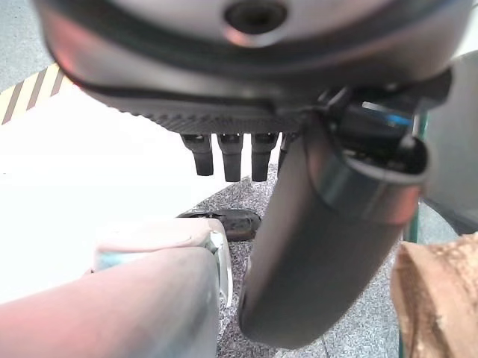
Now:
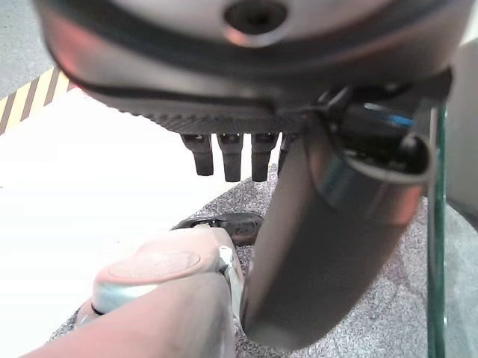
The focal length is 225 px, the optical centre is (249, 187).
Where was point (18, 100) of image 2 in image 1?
[25, 89]
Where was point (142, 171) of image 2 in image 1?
[143, 165]
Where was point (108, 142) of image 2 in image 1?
[112, 134]
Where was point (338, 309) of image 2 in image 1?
on the gripper
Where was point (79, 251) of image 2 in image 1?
[78, 239]
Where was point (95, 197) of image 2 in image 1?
[96, 187]
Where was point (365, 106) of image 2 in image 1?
on the gripper
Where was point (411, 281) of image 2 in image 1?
hidden
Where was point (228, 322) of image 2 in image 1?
[222, 298]
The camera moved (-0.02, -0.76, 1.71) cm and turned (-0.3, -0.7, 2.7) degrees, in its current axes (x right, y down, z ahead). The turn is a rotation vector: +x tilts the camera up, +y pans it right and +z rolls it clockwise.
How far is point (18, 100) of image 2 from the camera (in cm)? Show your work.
In image 1: (25, 89)
Lens distortion: small
Without the rotation = (25, 89) rotated by (0.3, 0.7, -2.7) degrees = (26, 99)
Parallax in x = 26 − 18 = 8 px, too small to triangulate
Estimated depth ≈ 47.9 cm
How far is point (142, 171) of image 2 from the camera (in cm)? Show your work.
In image 1: (143, 165)
Lens distortion: small
Without the rotation = (143, 165) rotated by (0.3, 0.7, -2.7) degrees = (145, 169)
Parallax in x = 145 − 142 = 3 px, too small to triangulate
Estimated depth ≈ 48.2 cm
